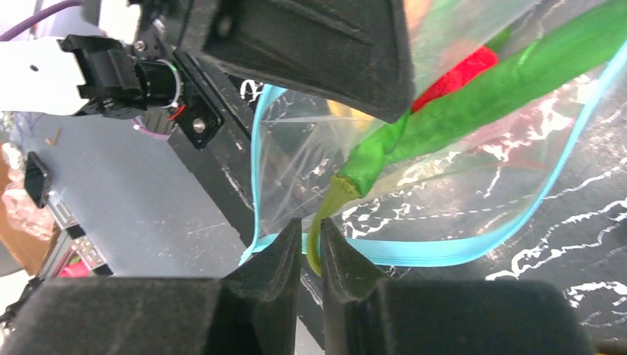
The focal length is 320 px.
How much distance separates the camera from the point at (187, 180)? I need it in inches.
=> 19.8 inches
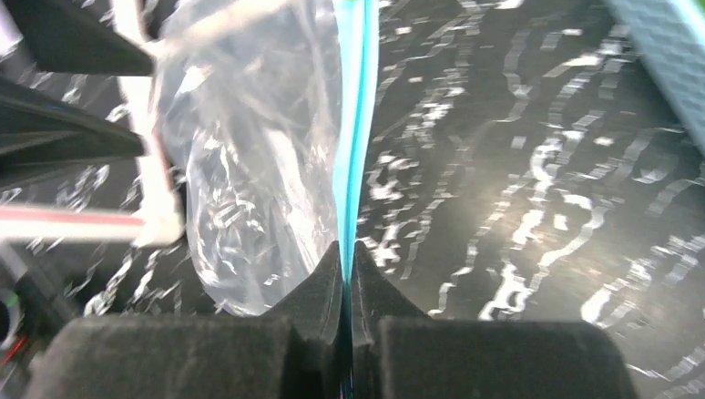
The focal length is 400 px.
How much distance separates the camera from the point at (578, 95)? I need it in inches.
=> 11.9 inches
